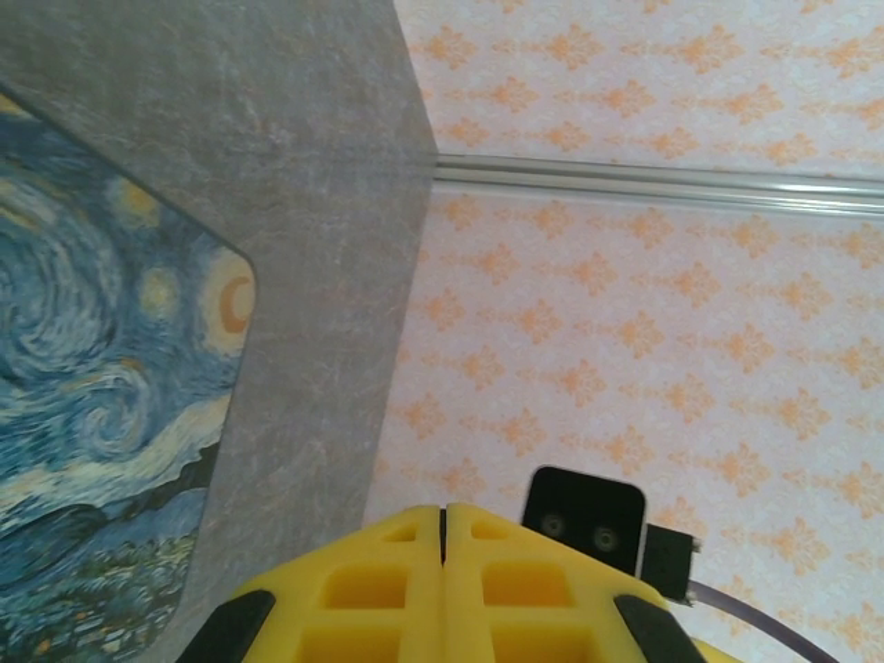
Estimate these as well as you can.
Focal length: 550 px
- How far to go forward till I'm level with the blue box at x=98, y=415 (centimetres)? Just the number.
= 4.1
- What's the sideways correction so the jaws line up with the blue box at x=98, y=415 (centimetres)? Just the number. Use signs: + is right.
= -8.5
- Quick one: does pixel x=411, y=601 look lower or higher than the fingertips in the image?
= lower
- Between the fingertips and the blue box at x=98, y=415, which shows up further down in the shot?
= the fingertips
